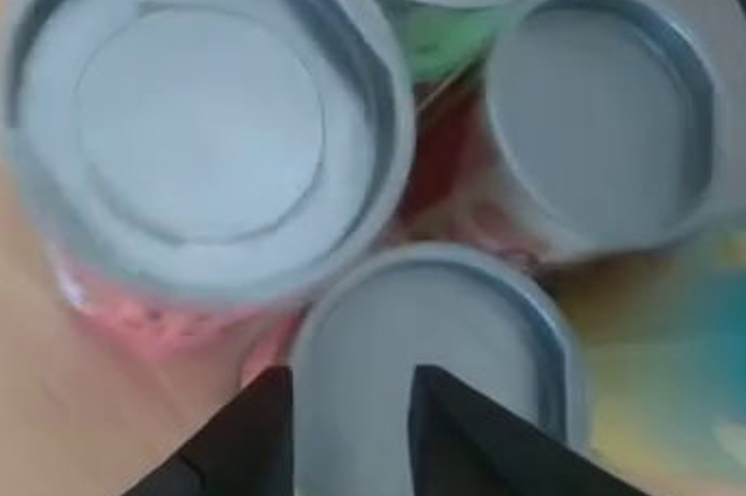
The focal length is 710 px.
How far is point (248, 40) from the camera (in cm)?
11.9
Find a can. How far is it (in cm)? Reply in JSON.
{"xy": [202, 98], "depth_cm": 11.5}
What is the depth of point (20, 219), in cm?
18.1
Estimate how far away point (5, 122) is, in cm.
10.6
